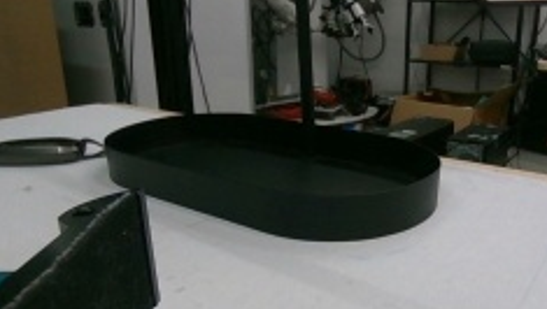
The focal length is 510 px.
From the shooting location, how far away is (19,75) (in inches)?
59.18

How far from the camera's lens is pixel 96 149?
1.743 ft

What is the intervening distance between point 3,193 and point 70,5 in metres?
1.587

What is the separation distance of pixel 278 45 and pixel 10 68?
1.785 metres

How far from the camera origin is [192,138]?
53.3 centimetres

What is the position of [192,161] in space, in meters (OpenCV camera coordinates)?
(-0.072, 0.007, 0.472)

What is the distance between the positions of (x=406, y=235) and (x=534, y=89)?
256.7 cm

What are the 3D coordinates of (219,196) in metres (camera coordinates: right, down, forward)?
(-0.034, 0.028, 0.337)

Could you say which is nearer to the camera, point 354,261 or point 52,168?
point 354,261

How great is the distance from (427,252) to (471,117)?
7.502ft

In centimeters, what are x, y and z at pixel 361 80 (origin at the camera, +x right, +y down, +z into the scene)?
(57.5, -47.6, 324.0)

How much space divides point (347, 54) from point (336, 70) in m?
0.148

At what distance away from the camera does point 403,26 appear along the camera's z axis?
3208mm

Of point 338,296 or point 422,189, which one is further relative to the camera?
point 422,189

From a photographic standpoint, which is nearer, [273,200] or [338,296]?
[338,296]

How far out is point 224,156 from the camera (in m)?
0.487

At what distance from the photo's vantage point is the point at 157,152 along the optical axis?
0.507 m

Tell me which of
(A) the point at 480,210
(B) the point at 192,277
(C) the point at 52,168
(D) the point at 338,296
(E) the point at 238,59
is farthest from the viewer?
(E) the point at 238,59

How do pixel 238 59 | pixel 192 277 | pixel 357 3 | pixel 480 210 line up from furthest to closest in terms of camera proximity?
pixel 357 3
pixel 238 59
pixel 480 210
pixel 192 277

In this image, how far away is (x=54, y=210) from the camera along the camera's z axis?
37.6 cm

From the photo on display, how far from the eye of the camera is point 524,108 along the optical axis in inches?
99.58

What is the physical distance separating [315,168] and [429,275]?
0.644 ft

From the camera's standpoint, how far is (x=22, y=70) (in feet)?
4.941
